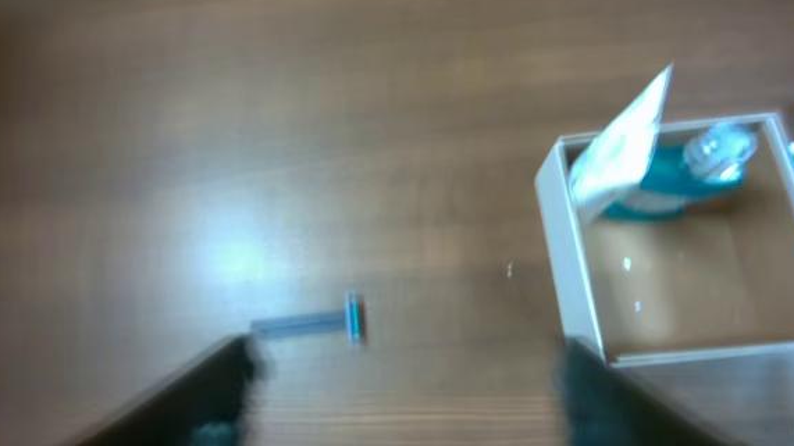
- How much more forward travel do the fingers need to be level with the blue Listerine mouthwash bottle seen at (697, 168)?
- 23.0 centimetres
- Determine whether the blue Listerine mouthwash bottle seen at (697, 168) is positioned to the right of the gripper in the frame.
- Yep
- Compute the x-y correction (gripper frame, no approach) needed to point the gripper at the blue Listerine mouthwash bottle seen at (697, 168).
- Right: 20.9 centimetres, down: 5.2 centimetres
